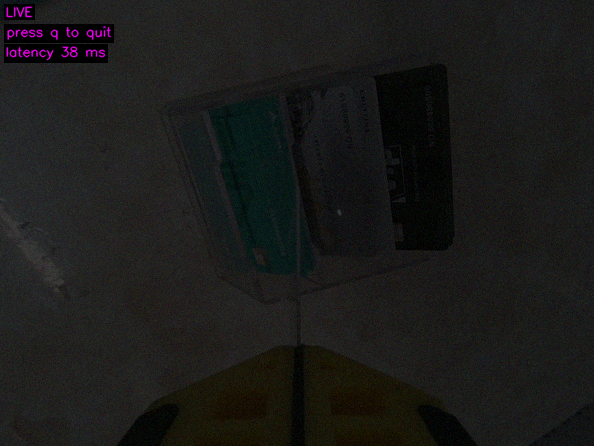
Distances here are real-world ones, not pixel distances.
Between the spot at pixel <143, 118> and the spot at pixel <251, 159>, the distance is 0.062 metres.
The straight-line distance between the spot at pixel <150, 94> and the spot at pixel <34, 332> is 0.146 metres.
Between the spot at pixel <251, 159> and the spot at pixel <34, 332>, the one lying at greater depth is the spot at pixel <34, 332>.
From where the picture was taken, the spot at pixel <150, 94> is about 0.181 metres away.
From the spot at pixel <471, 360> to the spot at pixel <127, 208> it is 0.322 metres.
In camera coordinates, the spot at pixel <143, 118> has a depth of 0.184 metres.
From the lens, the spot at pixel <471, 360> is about 0.339 metres away.
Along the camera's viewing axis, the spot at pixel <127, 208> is 0.196 metres out.
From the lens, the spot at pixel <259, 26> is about 0.187 metres away.
